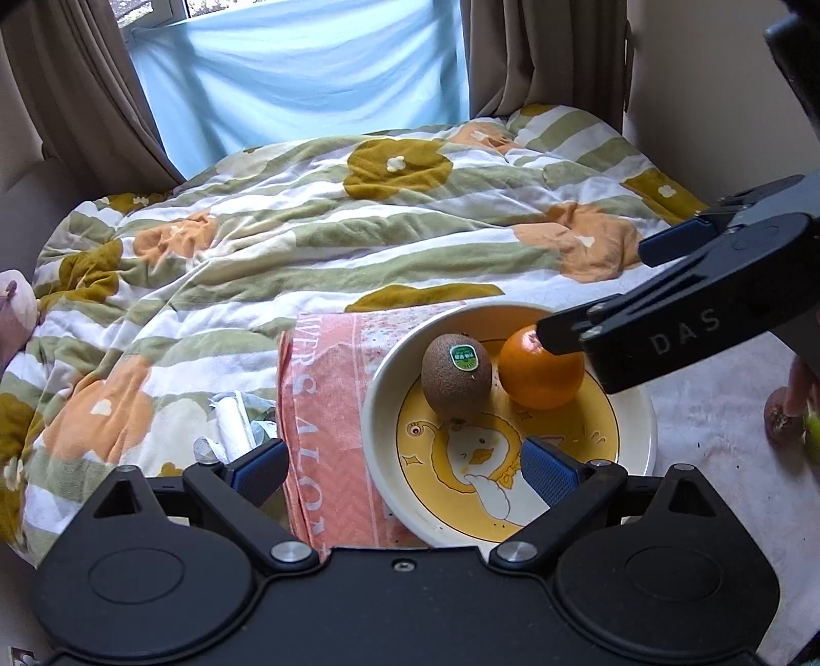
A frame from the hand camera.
(1) Planning a pinch grasp: is the kiwi at (456, 378) narrower than the 2.9 inches finger gap?
[1] Yes
[2] No
Solution: [1] Yes
(2) what is distance of the orange to the camera
[1] 17.4 inches
[2] 9.3 inches
Solution: [2] 9.3 inches
